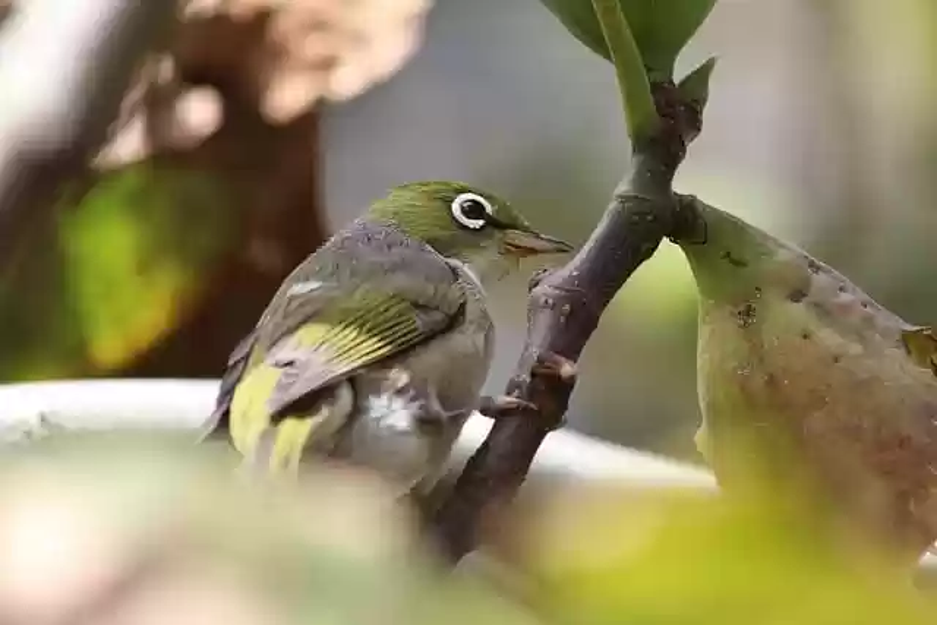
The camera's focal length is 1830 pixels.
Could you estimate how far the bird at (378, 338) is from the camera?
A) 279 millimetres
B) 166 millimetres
A
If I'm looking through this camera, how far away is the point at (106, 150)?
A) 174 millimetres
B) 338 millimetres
B
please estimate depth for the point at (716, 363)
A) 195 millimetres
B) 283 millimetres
B
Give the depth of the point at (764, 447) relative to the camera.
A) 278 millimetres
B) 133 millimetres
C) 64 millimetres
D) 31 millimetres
A
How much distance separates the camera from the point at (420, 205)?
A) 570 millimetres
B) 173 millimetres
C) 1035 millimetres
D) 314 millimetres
D
